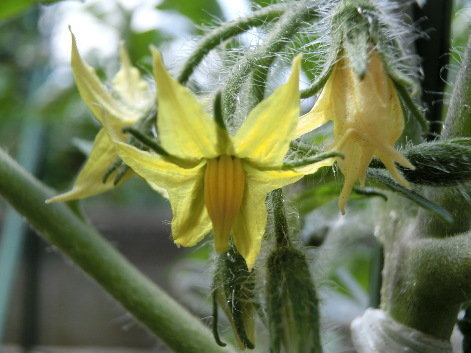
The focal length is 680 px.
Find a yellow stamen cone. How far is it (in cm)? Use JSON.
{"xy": [223, 195], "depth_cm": 6.8}
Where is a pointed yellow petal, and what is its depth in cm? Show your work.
Location: (182, 118)
Edges: (150, 47), (201, 157)
Size in pixels = sqrt((201 - 150)**2 + (157 - 47)**2) = 121 px
Actual size ~ 1.1 cm
Depth = focal length * actual size / size in pixels = 680 * 1.1 / 121 = 6.2 cm
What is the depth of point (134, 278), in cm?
9.3
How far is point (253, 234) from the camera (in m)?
0.070
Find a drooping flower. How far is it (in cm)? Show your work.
Location: (218, 164)
Edges: (152, 47), (254, 262)
Size in pixels = sqrt((254 - 152)**2 + (262 - 47)**2) = 238 px
Actual size ~ 2.4 cm
Depth = focal length * actual size / size in pixels = 680 * 2.4 / 238 = 6.9 cm
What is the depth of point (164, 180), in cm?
6.8
